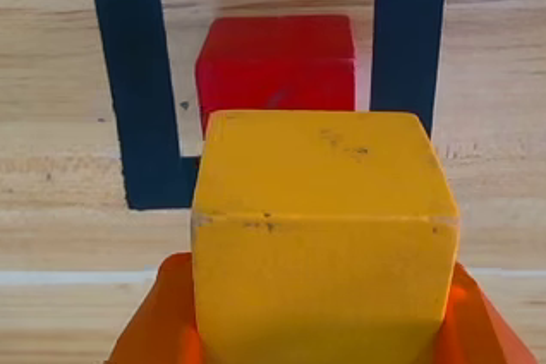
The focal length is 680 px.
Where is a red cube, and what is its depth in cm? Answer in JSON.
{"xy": [256, 60], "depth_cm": 16.2}
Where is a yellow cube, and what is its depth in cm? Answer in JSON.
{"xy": [325, 224], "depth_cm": 10.7}
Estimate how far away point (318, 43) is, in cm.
17.3
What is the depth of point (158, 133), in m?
0.220
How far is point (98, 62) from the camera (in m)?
0.208
